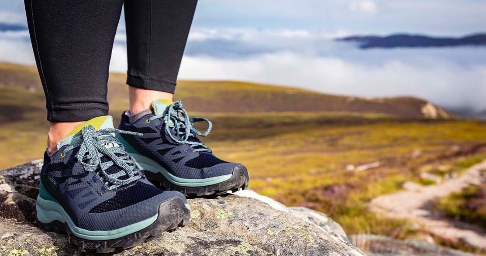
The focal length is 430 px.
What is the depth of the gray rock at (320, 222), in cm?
248.2
